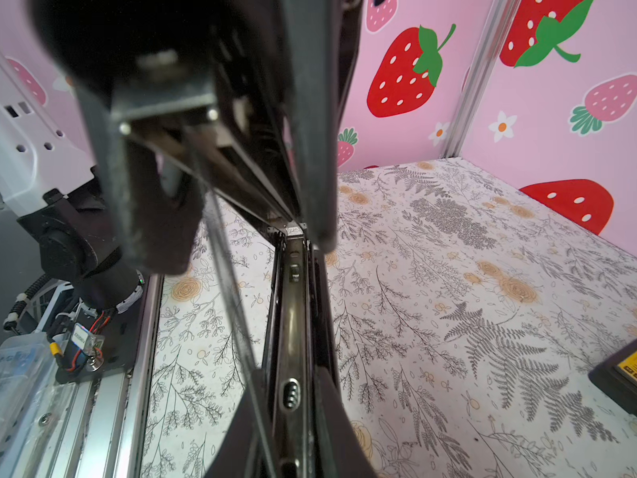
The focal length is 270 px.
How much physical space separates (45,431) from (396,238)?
47.3cm

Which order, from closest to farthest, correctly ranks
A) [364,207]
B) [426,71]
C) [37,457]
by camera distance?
[37,457], [364,207], [426,71]

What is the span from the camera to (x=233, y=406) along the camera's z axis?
253mm

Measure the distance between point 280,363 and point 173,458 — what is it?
212 mm

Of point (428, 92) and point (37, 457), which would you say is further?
point (428, 92)

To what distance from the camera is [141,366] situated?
266mm

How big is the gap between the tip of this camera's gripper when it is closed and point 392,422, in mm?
213

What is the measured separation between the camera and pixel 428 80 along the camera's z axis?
0.653 metres

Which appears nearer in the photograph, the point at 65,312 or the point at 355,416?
the point at 355,416

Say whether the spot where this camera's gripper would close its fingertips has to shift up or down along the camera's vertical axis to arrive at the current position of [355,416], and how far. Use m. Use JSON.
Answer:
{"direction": "down", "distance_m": 0.107}

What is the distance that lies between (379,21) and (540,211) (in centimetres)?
46.6

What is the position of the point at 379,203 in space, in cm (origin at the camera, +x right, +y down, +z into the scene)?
(11.6, -6.6, 54.1)

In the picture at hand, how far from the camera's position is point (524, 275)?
1.387 feet

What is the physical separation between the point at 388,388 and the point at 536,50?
0.684 metres

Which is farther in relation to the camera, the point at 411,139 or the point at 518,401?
the point at 411,139

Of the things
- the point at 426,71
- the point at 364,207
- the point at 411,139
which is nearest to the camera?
the point at 364,207

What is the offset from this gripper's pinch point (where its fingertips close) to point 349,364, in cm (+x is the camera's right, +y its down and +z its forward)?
(4.2, 7.7, 20.1)

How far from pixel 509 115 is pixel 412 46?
0.873 ft

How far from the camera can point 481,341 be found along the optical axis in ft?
1.095

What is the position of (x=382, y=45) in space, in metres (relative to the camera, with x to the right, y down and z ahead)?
(0.130, -0.380, 0.567)

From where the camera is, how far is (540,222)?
53.2 cm

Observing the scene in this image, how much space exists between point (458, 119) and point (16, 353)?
3.022ft

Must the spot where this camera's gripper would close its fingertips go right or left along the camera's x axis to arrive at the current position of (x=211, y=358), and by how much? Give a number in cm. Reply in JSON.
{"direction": "left", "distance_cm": 10.6}

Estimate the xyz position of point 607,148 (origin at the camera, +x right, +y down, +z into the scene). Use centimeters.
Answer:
(49.4, -14.8, 51.4)

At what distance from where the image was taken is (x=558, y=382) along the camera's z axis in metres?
0.307

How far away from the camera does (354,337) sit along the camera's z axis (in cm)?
32.0

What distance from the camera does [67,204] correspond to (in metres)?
0.215
